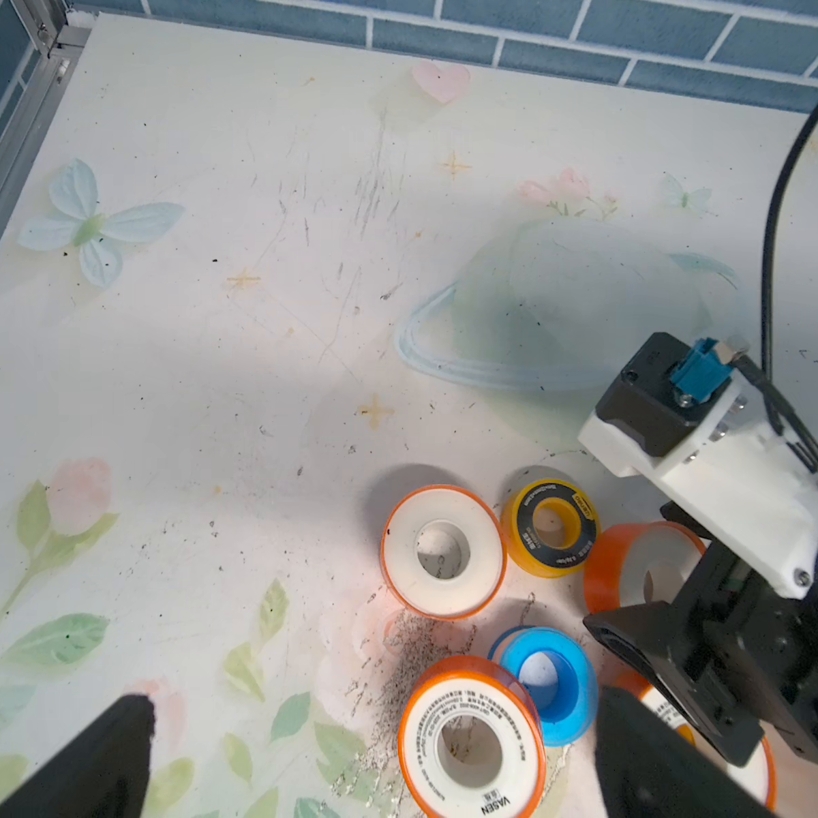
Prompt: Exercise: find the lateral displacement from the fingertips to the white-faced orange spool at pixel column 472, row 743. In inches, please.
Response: 2.2 right

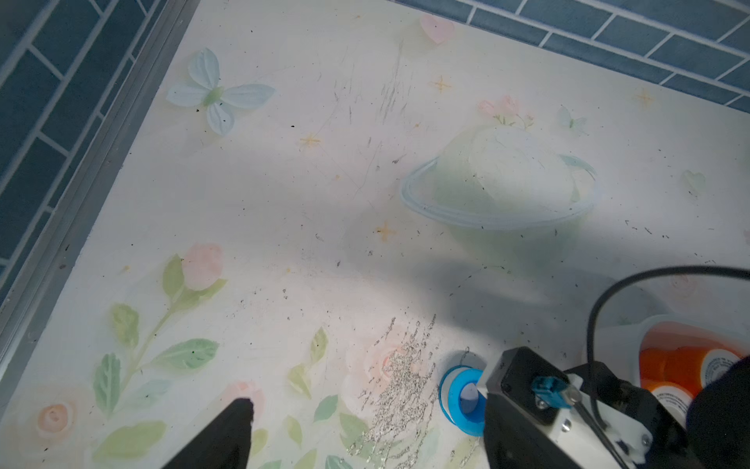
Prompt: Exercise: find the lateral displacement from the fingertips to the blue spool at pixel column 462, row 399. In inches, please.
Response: 3.8 right

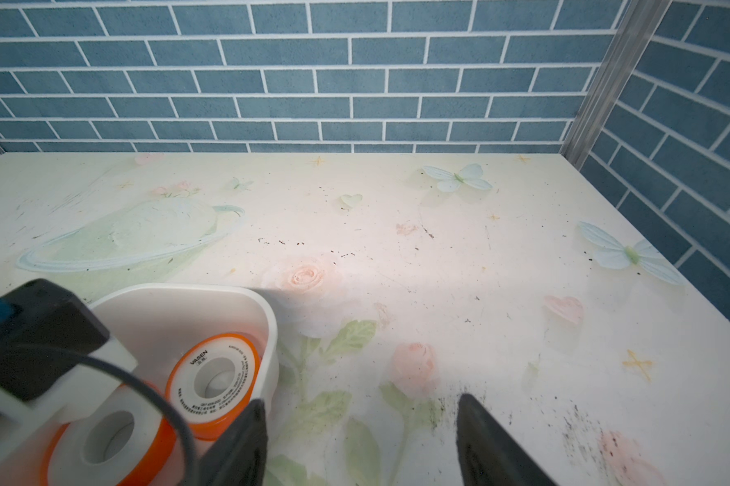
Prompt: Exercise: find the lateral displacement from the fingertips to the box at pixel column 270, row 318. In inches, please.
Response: 2.6 left

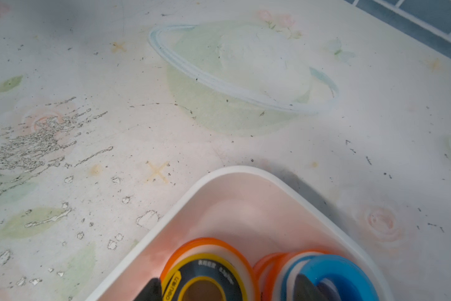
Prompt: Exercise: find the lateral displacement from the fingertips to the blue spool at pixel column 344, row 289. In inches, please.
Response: 3.2 right

